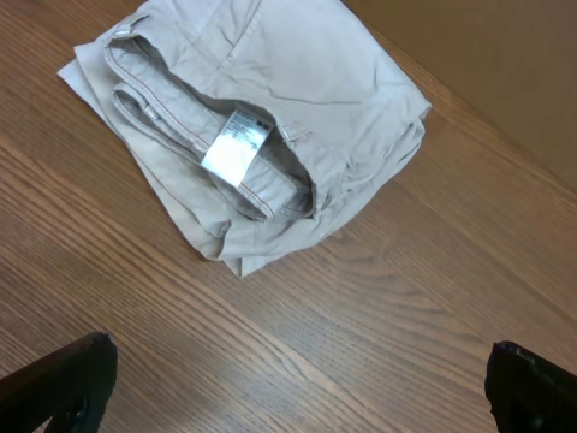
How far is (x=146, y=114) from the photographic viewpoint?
13.31 inches

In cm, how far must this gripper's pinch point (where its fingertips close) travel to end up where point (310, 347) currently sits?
27.2

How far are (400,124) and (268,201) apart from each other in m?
0.154

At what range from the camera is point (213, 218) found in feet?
1.155

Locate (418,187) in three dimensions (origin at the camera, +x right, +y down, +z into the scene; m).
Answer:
(0.148, -0.033, 0.438)

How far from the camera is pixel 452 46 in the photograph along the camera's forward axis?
1.462 ft

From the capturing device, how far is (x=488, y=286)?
422mm

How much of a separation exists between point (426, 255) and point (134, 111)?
318 mm

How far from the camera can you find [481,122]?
49.3cm

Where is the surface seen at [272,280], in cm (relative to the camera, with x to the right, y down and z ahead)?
(-1.5, 5.9, 36.2)

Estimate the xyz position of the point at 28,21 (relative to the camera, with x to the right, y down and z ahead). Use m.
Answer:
(-0.245, -0.184, 0.376)

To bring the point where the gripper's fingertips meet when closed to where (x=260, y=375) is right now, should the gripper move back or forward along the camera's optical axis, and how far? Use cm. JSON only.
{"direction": "forward", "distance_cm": 24.0}

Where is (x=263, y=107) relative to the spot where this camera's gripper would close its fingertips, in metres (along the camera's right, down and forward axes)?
(-0.023, -0.123, 0.226)

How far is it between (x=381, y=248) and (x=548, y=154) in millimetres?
272

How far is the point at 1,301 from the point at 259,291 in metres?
0.199

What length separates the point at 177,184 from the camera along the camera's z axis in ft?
1.159

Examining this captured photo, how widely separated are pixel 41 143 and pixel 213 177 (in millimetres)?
150

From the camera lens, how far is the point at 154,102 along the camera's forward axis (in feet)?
1.071

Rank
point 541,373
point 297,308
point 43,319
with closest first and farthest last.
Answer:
point 541,373 < point 43,319 < point 297,308

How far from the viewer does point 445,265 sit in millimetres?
416

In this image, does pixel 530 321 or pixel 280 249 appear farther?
pixel 530 321

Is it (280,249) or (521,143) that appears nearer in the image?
(280,249)

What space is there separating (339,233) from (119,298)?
0.685 ft

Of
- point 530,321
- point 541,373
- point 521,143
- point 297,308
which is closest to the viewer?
point 541,373

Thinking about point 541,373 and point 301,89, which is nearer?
point 541,373

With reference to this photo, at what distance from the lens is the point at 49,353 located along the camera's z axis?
11.90 inches

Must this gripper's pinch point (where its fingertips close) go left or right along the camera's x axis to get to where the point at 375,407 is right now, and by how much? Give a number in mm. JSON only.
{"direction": "right", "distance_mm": 77}
